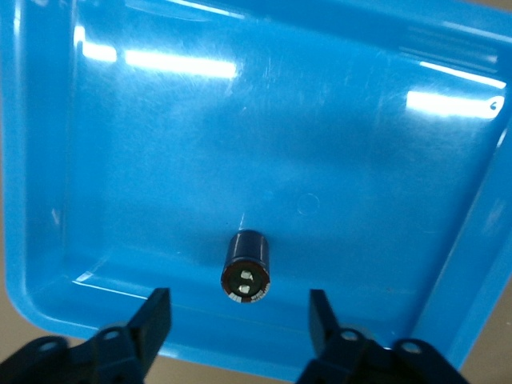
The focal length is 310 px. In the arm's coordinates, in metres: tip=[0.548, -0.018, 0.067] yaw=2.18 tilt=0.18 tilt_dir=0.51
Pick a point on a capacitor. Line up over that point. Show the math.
Capacitor: at (246, 267)
Going straight down, the gripper lands at: (242, 283)
Error right in the image ~ 0.002 m
Error up in the image ~ 0.010 m
Image right, in the arm's axes = (cos(yaw), sin(yaw)) = (cos(2.18), sin(2.18)) = (-0.572, 0.820)
Image up, in the arm's axes = (-sin(yaw), cos(yaw)) = (-0.820, -0.572)
Move = error right * image right + error up * image up = 0.002 * (-0.572, 0.820) + 0.010 * (-0.820, -0.572) = (-0.009, -0.004) m
Target = tip + move = (0.548, -0.018) + (-0.009, -0.004) = (0.539, -0.022) m
Length of the move = sqrt((-0.009)**2 + (-0.004)**2) = 0.010 m
Already lined up (within 0.02 m)? 0.010 < 0.02, so yes
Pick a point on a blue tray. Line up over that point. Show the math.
Blue tray: at (47, 160)
Going straight down, the gripper lands at: (242, 283)
Error right in the image ~ -0.127 m
Error up in the image ~ 0.075 m
Image right, in the arm's axes = (cos(yaw), sin(yaw)) = (cos(2.18), sin(2.18)) = (-0.572, 0.820)
Image up, in the arm's axes = (-sin(yaw), cos(yaw)) = (-0.820, -0.572)
Move = error right * image right + error up * image up = -0.127 * (-0.572, 0.820) + 0.075 * (-0.820, -0.572) = (0.011, -0.147) m
Target = tip + move = (0.548, -0.018) + (0.011, -0.147) = (0.559, -0.165) m
Length of the move = sqrt(0.011**2 + (-0.147)**2) = 0.147 m
Already lined up (within 0.02 m)? 0.147 >= 0.02, so no
